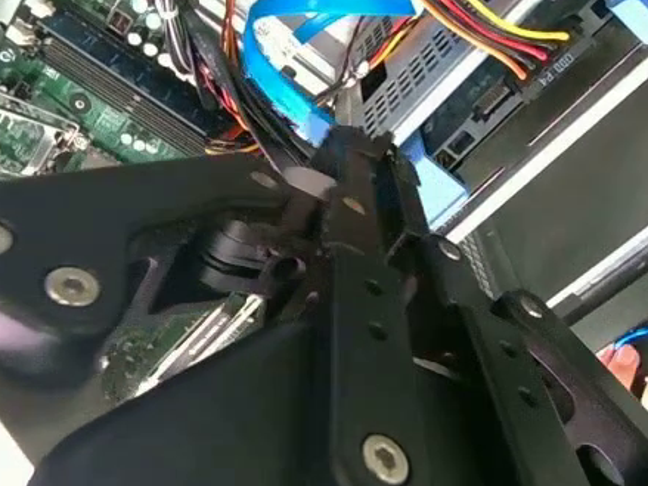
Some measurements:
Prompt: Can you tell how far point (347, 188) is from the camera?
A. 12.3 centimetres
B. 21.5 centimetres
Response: A

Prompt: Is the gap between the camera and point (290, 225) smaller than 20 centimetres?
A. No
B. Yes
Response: B

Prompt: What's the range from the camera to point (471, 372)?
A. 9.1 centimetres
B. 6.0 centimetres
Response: A

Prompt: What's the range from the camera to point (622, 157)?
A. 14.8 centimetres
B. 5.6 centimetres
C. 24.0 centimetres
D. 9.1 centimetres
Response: C

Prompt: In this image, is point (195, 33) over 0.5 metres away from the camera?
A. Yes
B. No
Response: B

